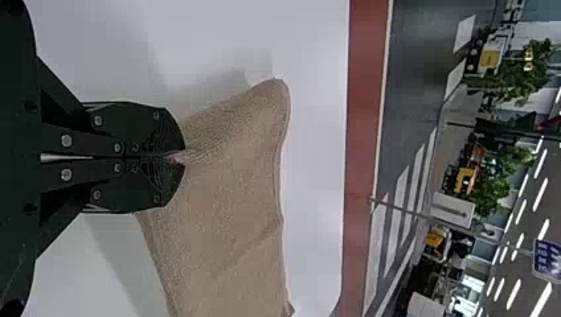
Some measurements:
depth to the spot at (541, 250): 254.3 centimeters
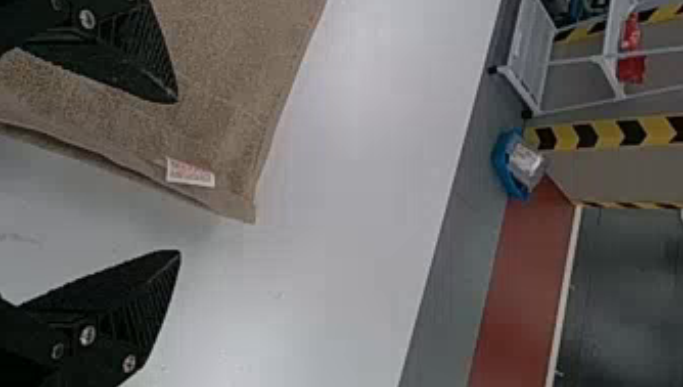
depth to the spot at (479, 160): 202.7 centimeters
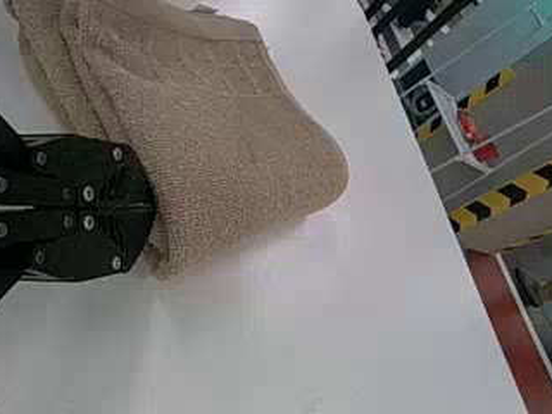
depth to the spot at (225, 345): 22.2 centimeters
